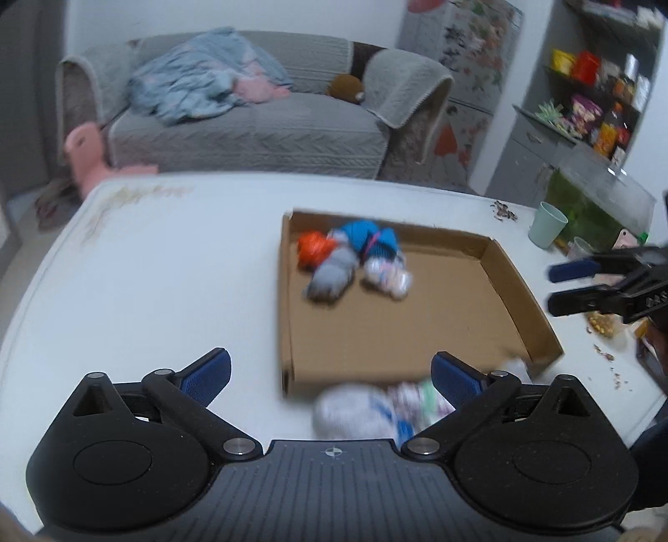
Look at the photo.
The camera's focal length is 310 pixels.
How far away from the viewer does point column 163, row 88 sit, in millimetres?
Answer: 946 millimetres.
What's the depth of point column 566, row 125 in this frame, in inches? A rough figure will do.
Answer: 39 inches.
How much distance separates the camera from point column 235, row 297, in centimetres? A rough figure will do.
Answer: 34 centimetres.
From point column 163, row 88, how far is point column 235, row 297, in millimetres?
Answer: 1159 millimetres.
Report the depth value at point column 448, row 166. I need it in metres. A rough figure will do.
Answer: 1.59 metres.
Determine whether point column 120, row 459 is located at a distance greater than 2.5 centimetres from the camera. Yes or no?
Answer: Yes.
